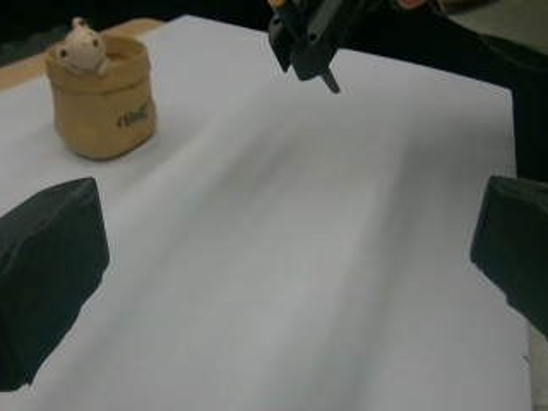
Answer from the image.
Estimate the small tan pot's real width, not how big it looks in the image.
2.9 inches
